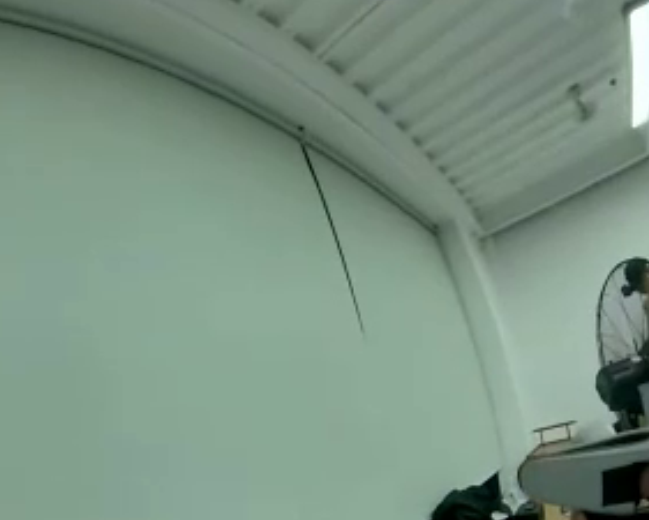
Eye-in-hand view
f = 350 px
Quick one: depth of the white wall at (81, 315)? In cm, please.
58.8

Is it the surface at (91, 396) or the surface at (239, 364) that's farther from the camera?
surface at (239, 364)

What's the as-the-crow-flies distance from the white wall at (81, 315) to the surface at (54, 65)? In cm, please.
94.2

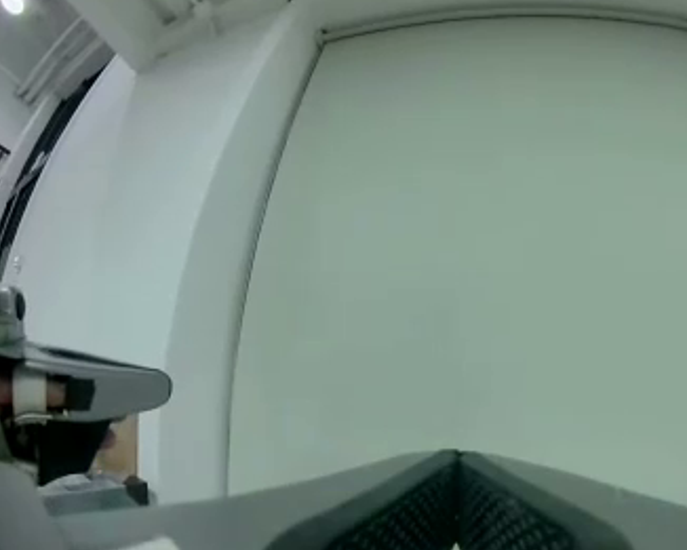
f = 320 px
Quick one: depth of the surface at (346, 359)? In cm, please.
80.4

Is it the surface at (555, 85) or the surface at (643, 228) that's farther from the camera?
surface at (555, 85)

What's the as-the-crow-flies distance from the surface at (369, 342) to the surface at (325, 424)? In cm, please.
23.6

